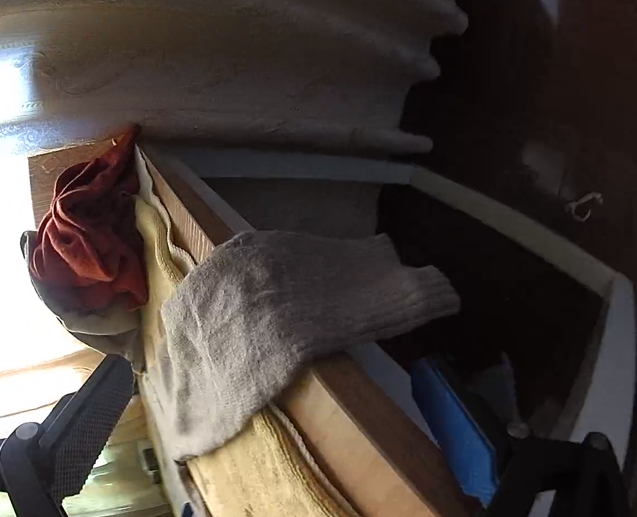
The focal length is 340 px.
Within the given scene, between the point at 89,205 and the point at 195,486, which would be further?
the point at 195,486

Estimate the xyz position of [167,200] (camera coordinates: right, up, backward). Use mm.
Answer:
(-117, 46, -244)

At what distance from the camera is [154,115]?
0.35 meters

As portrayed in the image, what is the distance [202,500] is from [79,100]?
0.52 m

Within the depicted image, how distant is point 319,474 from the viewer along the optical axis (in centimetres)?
10.8

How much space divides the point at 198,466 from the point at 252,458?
0.669ft

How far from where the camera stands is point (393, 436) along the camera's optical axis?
0.09 meters

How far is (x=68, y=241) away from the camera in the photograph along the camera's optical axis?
11.26 inches

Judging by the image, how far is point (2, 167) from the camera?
1.157 feet

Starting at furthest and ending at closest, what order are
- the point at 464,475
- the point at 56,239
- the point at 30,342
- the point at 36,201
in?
the point at 30,342 → the point at 36,201 → the point at 56,239 → the point at 464,475

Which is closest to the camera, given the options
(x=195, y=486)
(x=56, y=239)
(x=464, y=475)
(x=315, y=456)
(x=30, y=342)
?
(x=464, y=475)

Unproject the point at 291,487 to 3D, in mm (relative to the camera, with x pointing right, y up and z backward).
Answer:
(-8, -100, -125)

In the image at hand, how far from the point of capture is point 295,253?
0.461 feet

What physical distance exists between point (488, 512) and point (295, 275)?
10.6 cm

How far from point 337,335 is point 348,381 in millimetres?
16

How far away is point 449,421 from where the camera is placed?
0.08 meters

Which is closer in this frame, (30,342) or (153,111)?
(153,111)

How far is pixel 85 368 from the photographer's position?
21.73 inches

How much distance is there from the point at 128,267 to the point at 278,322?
286mm

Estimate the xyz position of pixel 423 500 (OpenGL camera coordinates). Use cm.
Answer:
(3.1, -6.5, -7.3)

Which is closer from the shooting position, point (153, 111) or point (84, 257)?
point (84, 257)

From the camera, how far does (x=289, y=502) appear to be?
0.13 meters

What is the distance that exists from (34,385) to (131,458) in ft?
1.90
